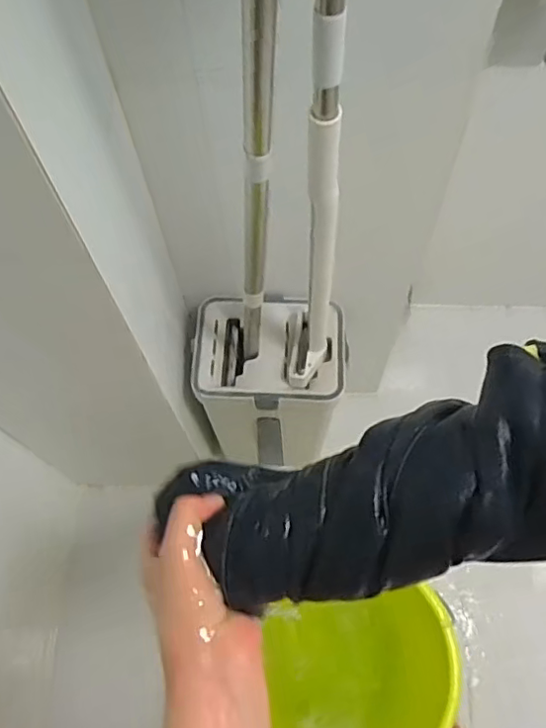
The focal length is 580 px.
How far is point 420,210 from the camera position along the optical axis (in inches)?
39.54

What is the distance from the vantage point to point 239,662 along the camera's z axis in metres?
0.322

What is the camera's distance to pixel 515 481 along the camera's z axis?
278 mm

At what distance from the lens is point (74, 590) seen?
105.9 cm

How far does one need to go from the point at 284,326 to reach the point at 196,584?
62.7cm

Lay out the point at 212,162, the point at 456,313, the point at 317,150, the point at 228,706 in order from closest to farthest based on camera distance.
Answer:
1. the point at 228,706
2. the point at 317,150
3. the point at 212,162
4. the point at 456,313

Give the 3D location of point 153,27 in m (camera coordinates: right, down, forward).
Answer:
(-0.114, -0.322, 0.554)

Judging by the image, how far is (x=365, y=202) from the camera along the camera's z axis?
3.391 ft

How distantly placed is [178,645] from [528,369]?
23.8 centimetres

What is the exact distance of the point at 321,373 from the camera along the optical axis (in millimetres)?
900

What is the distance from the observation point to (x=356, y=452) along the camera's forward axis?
327mm

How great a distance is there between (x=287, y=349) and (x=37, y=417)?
0.425 metres

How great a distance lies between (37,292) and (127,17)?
1.472 ft

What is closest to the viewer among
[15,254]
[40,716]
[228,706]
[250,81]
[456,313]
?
[228,706]

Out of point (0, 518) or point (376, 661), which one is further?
point (376, 661)

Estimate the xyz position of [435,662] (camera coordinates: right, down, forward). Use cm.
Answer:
(28.2, 51.8, 100.6)

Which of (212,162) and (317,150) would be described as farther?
(212,162)

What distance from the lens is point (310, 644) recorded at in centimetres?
99.0

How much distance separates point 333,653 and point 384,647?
0.093 meters

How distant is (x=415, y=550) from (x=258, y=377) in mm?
615

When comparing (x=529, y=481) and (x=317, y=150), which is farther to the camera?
(x=317, y=150)

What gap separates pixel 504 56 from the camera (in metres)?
0.673

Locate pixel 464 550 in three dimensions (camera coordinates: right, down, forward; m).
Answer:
(0.097, 0.095, 0.294)
